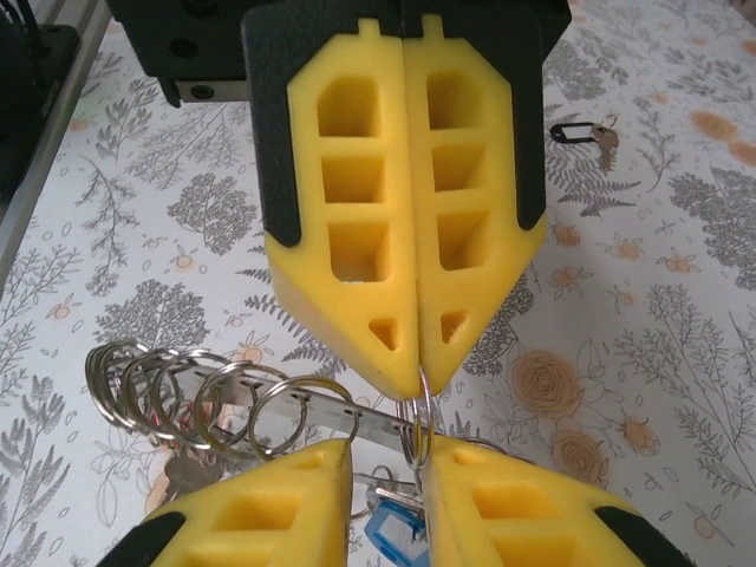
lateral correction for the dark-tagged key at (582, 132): right
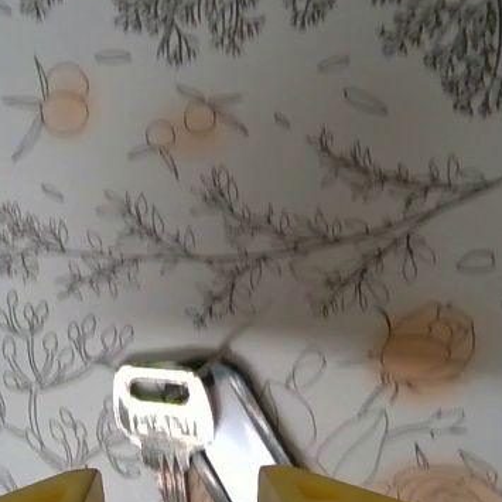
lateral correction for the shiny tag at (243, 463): right
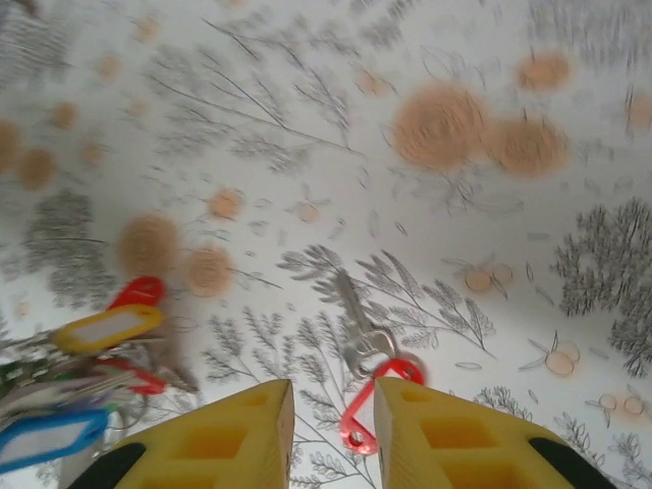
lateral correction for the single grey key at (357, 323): right
